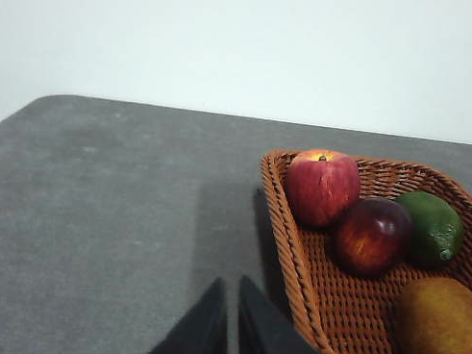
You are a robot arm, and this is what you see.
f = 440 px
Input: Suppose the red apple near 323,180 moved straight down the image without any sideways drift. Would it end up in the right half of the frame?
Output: yes
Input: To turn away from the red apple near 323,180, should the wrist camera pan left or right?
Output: left
